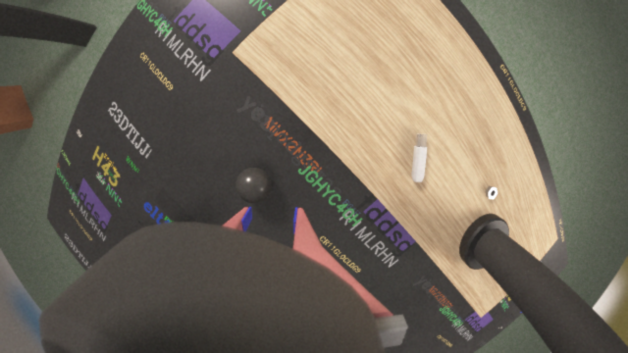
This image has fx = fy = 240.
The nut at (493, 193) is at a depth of 280 millimetres.
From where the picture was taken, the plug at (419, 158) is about 259 millimetres away.
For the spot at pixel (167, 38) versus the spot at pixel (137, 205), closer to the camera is the spot at pixel (167, 38).
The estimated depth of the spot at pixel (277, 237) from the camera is 301 millimetres.
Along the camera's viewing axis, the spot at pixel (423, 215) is 292 millimetres out.
